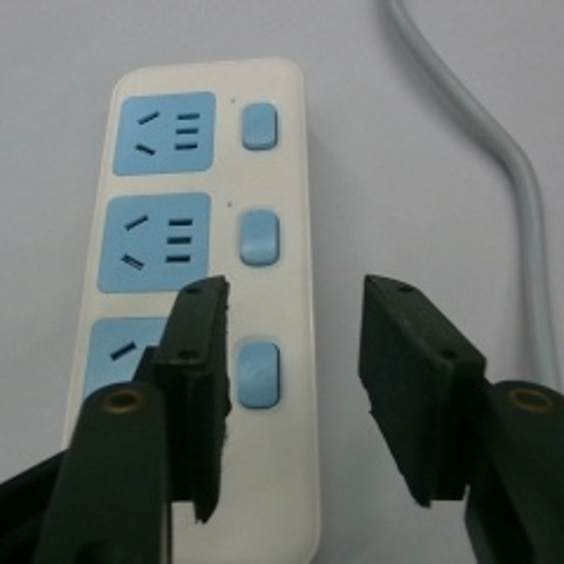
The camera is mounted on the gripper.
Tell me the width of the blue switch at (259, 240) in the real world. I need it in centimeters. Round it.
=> Approx. 1 centimeter.
